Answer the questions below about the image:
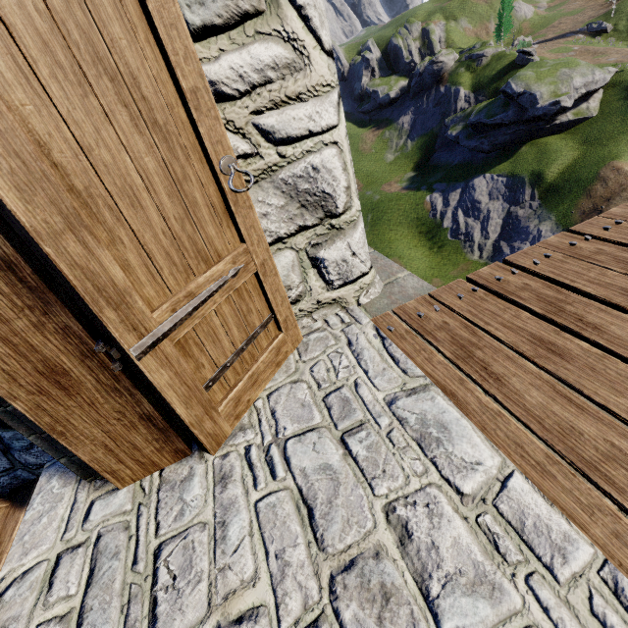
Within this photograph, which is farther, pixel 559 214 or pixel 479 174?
pixel 479 174

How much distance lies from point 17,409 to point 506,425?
1.92 meters

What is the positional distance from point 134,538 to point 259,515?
0.53 m

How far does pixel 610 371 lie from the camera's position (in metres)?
1.29

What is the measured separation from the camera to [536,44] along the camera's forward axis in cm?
5372

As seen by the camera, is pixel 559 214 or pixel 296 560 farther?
pixel 559 214

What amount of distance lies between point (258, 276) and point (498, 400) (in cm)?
122

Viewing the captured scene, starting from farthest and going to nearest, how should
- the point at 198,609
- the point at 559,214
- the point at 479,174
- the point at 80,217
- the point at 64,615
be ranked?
the point at 479,174
the point at 559,214
the point at 64,615
the point at 198,609
the point at 80,217

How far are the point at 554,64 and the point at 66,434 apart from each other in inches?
2233

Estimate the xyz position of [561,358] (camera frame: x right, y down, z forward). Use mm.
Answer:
(1097, 198, 1391)

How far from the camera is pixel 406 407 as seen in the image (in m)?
1.39

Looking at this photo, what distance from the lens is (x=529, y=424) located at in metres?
1.20

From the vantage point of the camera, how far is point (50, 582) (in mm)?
1217

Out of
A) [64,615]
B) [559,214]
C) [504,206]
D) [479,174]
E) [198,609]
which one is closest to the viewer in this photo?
[198,609]

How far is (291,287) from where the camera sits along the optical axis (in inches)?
74.0

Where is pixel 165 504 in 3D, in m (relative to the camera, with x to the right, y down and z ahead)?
(-0.63, 0.81, 1.34)

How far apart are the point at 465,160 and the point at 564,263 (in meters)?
52.7

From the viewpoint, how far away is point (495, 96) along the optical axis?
46.9 meters

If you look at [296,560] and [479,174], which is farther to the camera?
[479,174]

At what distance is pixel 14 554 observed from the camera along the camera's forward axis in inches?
53.2

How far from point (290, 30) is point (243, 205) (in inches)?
28.7

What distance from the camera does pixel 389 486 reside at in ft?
3.78

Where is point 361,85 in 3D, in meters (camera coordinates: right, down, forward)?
(9.82, -47.09, 64.81)
